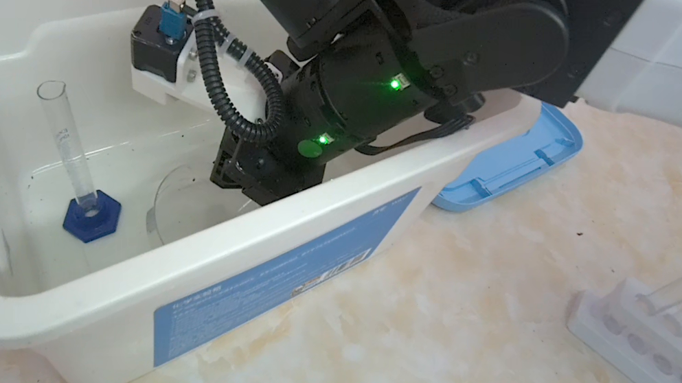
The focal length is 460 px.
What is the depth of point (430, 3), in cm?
20.0
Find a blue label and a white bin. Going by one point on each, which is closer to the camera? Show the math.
Blue label: pixel (174, 330), depth ≈ 25.2 cm
White bin: pixel (5, 13), depth ≈ 29.5 cm
Compare the depths: 25.2 < 29.5
Closer to the camera: blue label
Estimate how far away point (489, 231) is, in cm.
44.3
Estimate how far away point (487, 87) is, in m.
0.194
